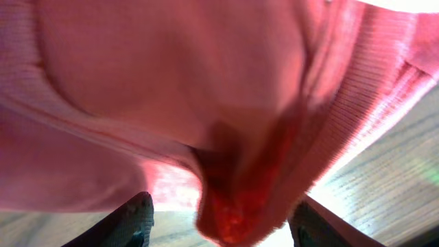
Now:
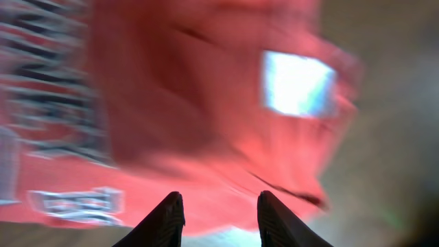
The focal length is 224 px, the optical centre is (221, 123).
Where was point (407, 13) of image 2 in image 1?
out of view
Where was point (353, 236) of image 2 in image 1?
[404, 203]
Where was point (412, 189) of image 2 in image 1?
out of view
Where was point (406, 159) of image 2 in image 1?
out of view
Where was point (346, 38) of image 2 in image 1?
out of view
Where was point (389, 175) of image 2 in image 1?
out of view
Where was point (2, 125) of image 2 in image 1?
out of view
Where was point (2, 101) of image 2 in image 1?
out of view
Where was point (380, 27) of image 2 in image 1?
out of view
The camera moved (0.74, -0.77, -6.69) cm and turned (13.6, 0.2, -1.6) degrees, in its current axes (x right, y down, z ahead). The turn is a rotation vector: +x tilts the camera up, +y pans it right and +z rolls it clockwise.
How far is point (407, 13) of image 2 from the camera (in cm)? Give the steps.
Same point in image 1: out of view, so can't triangulate
Estimated depth ≈ 18.9 cm
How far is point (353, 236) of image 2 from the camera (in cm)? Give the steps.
Same point in image 1: (404, 203)
Lens distortion: small
Corrected for the turn = (404, 203) rotated by (-13.6, -0.2, 1.6) degrees = (423, 276)
Shift in x = 423 - 353 = 70 px
Pixels from centre = 423 - 221 = 202 px
Depth = (focal length × move right - pixels from centre × move ahead) / shift = (224 × 0.74 - 202 × (-6.69)) / 70 = (165.76 - (-1351.38)) / 70 = 1517.14 / 70 = 21.7 cm
